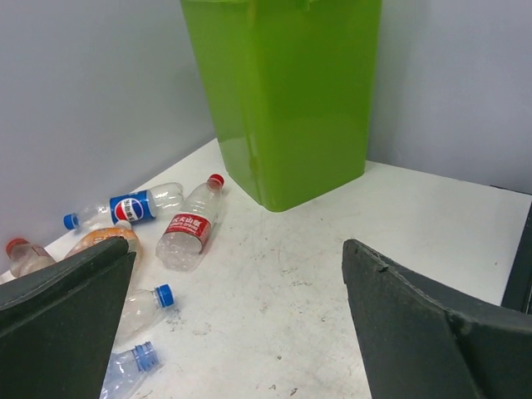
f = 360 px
Question: Someone wants to drag the lime-green bin at x=286, y=50 to the bottle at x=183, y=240. Do they drag it right or left in the picture?
[1] right [2] left
Answer: [2] left

Question: On the screen, to get to the bottle, which vertical direction does the lime-green bin at x=286, y=50 need to take?
[1] up [2] down
Answer: [2] down

Question: Does pushing the gripper 60 cm ahead make its fingertips overshoot the lime-green bin at x=286, y=50?
[1] No [2] Yes
Answer: [2] Yes

